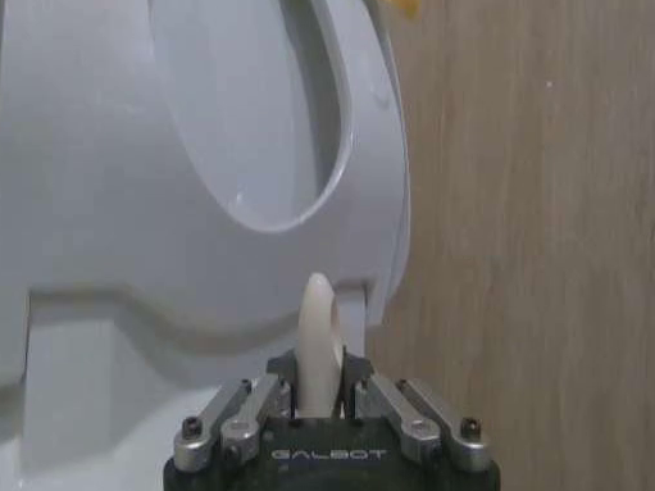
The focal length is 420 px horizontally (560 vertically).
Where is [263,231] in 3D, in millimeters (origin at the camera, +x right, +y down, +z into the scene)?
(-54, -9, 334)

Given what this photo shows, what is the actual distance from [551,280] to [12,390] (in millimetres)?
657

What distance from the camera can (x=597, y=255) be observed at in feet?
1.950

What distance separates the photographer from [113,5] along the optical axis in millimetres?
255

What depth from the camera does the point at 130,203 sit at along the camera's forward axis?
0.866 feet

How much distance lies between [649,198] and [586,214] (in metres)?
0.072

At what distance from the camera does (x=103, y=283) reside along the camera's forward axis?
0.264 m

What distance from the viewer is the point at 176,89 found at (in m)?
0.359

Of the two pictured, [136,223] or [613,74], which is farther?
[613,74]

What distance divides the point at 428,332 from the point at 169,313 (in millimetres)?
560

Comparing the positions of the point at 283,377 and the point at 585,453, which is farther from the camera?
the point at 585,453

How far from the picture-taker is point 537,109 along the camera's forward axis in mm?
663

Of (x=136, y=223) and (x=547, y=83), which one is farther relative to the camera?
(x=547, y=83)

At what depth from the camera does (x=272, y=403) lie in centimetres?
14.9

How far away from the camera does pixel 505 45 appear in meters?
0.702

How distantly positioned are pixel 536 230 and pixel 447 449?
23.74 inches

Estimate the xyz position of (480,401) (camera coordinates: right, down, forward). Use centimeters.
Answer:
(24.7, 19.3, 69.6)

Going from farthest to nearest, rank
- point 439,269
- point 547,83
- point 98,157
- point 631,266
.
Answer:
point 439,269, point 547,83, point 631,266, point 98,157

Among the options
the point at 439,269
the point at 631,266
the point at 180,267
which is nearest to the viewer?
the point at 180,267

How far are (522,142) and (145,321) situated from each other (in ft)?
1.990

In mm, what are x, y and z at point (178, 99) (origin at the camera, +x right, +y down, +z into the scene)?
(-133, -97, 358)

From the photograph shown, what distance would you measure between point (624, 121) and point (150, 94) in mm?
611

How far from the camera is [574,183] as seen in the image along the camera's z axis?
0.622 metres
